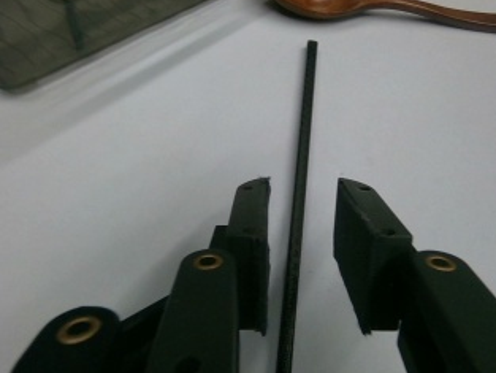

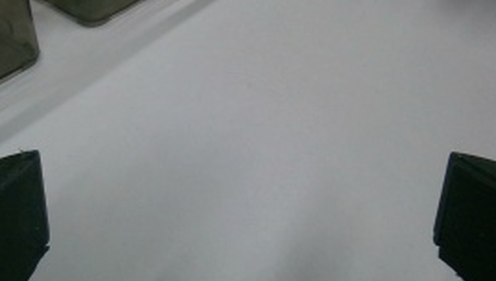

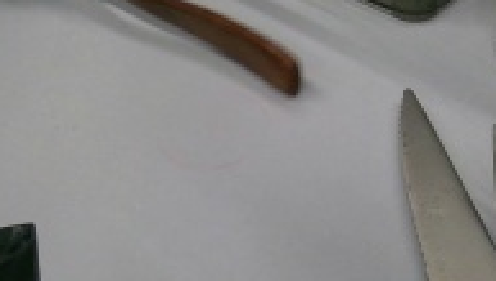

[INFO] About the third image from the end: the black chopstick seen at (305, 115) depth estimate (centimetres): 17.2
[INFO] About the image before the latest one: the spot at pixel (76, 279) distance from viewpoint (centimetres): 12.9
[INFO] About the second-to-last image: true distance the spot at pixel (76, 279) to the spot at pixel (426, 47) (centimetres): 23.9
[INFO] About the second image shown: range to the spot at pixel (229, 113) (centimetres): 19.2
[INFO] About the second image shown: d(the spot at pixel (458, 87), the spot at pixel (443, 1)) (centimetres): 10.2
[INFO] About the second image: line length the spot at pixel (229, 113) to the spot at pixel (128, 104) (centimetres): 4.8
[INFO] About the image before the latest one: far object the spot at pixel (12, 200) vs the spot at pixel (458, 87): spot at pixel (458, 87)
